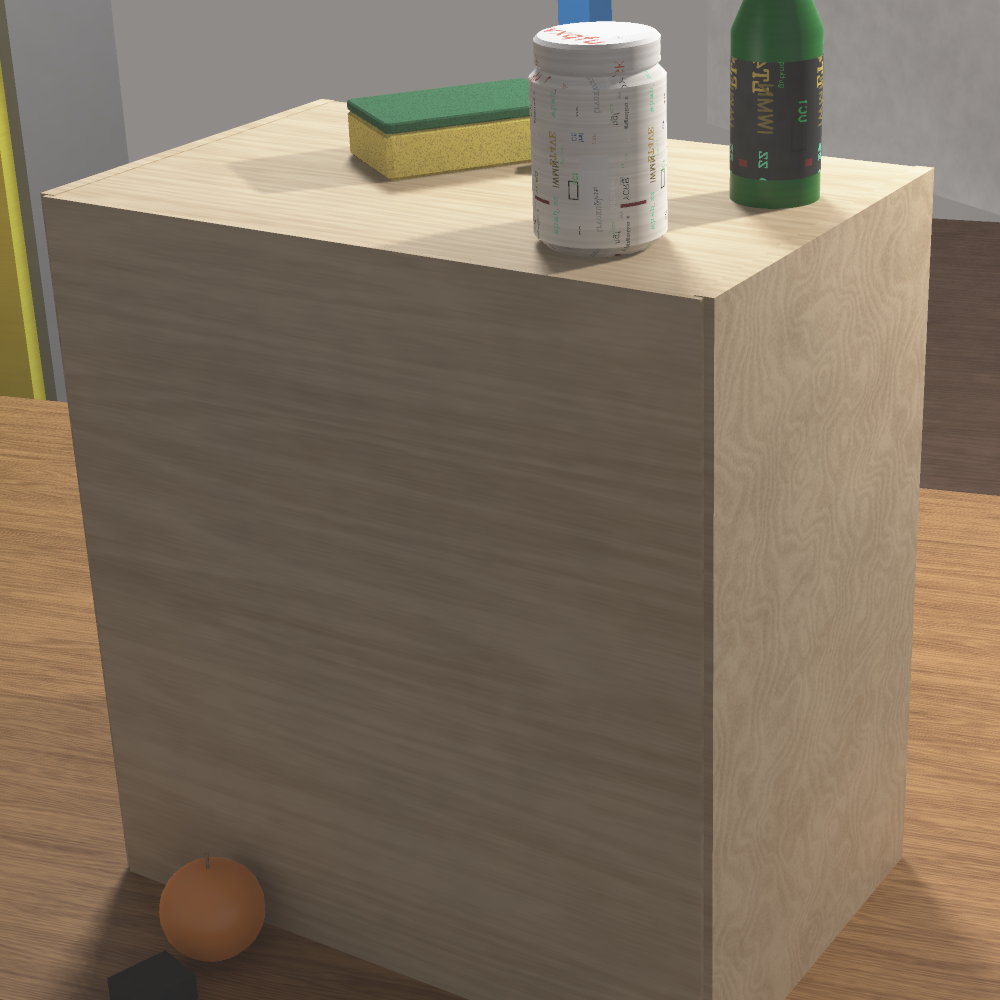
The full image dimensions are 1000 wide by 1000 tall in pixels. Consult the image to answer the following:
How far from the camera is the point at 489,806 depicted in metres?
1.127

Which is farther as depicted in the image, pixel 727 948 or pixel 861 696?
pixel 861 696

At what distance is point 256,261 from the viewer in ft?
3.540

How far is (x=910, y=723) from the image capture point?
1.462 metres

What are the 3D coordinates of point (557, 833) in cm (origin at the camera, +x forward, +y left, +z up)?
(110.6, -3.1, -17.9)

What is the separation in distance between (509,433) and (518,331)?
55 mm

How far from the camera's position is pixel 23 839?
1.367 meters

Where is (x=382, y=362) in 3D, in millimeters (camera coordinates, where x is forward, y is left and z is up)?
(1056, 60, 70)

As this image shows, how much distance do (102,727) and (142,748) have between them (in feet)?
0.773

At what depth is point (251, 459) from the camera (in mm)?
1133

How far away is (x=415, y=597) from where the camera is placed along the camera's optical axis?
110.2cm

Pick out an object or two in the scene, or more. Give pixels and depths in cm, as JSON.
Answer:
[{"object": "jar", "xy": [598, 138], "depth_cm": 97.4}]

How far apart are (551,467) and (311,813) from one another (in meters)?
0.308

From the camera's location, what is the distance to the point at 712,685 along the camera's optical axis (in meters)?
1.016

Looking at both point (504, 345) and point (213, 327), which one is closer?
point (504, 345)

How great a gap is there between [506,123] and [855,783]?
43.3 centimetres

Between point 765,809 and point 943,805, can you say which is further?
point 943,805

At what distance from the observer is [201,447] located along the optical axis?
1.152 metres
